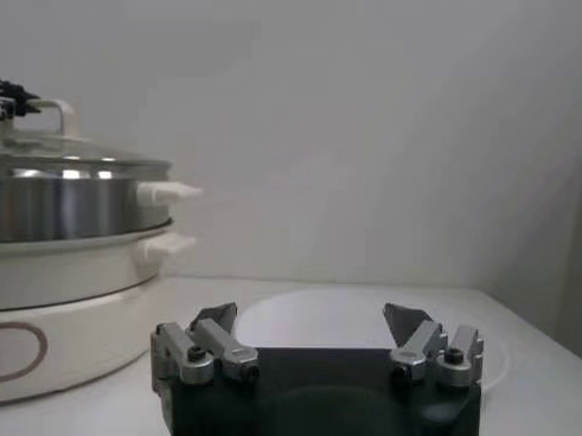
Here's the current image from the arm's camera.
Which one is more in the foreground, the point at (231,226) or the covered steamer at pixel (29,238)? The covered steamer at pixel (29,238).
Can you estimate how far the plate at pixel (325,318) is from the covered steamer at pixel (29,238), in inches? Around 14.8 inches.
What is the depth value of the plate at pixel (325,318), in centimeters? Around 55.5 centimeters.
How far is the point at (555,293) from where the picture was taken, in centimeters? Around 78.2 centimeters.
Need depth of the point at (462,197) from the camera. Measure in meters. Around 0.754 meters.
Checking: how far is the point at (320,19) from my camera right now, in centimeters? Around 71.4 centimeters.
